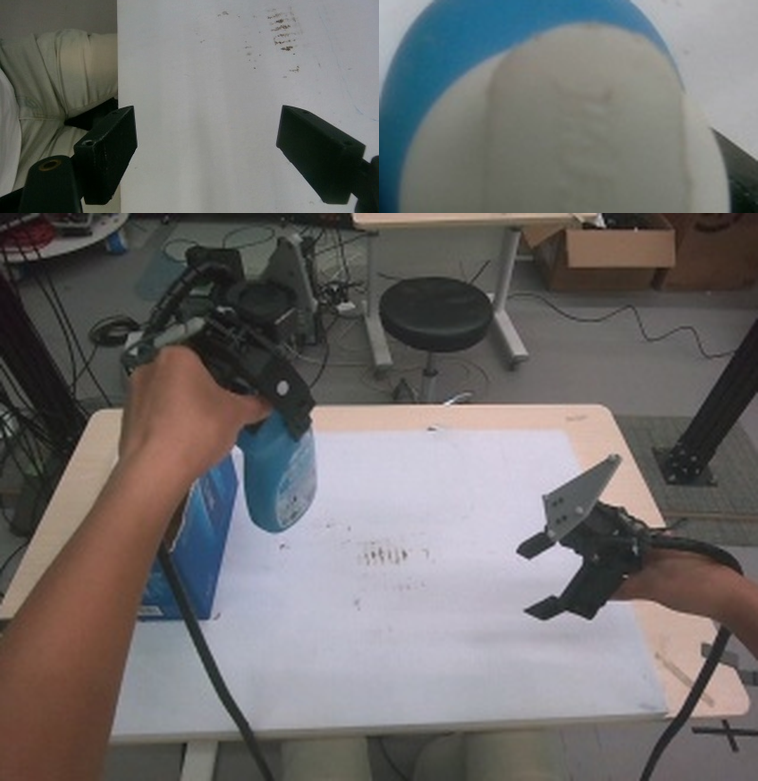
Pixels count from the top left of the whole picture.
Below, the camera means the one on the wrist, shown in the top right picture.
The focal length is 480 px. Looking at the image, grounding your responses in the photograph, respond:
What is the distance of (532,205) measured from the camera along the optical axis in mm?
63

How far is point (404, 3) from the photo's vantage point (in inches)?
15.99

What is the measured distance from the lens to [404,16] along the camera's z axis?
1.329ft

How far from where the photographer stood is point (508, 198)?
6.2 centimetres

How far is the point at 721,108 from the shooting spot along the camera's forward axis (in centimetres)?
42.5

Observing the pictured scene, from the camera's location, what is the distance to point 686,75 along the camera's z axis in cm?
42.5

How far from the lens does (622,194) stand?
0.214 ft

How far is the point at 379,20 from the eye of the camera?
1.320ft
